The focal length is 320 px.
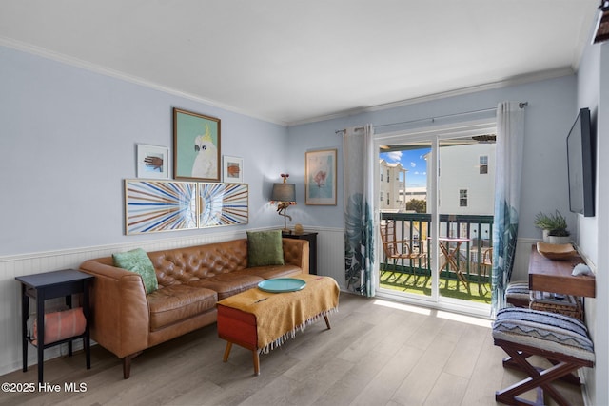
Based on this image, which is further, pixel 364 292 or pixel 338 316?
pixel 364 292

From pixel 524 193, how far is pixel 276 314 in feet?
9.36

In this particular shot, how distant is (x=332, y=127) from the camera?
4902 millimetres

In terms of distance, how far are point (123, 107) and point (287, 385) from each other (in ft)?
9.91

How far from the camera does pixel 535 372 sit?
83.3 inches

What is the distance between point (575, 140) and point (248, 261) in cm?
357

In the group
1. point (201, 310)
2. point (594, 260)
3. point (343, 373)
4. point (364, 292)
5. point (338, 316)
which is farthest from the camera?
point (364, 292)

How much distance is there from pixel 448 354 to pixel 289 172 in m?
3.49

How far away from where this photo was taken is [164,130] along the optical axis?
365 centimetres

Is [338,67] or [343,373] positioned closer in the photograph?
[343,373]

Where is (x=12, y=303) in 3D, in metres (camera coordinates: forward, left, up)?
(2.62, 2.37, -0.82)

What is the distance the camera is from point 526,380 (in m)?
2.15

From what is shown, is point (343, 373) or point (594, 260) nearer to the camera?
point (594, 260)

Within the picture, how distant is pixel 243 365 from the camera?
2.65 meters

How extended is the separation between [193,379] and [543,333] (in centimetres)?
243

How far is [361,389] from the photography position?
2309 millimetres

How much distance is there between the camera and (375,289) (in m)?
4.50

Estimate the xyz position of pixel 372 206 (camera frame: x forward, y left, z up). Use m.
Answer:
(4.43, -0.93, -0.05)

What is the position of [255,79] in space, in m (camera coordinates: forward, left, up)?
(3.40, 0.52, 1.30)

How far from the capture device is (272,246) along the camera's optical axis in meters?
4.29

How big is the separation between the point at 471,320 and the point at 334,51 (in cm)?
317

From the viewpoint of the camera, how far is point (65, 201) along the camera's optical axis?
2.89 metres

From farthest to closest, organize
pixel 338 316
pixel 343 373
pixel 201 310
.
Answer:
pixel 338 316, pixel 201 310, pixel 343 373
